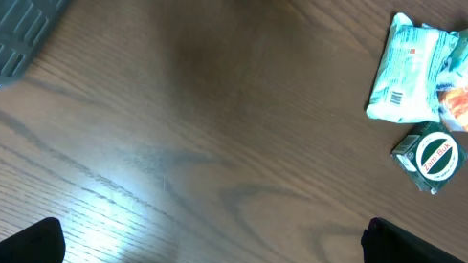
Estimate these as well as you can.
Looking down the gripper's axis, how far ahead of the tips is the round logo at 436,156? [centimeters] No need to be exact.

23 cm

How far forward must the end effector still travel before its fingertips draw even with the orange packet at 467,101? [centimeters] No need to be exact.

26 cm

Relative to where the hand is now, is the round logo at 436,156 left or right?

Right

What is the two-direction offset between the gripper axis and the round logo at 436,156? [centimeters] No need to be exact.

Right by 26 cm and down by 11 cm

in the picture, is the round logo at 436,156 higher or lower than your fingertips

Higher

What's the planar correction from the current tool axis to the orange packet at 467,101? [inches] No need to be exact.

Right by 12 in and down by 2 in

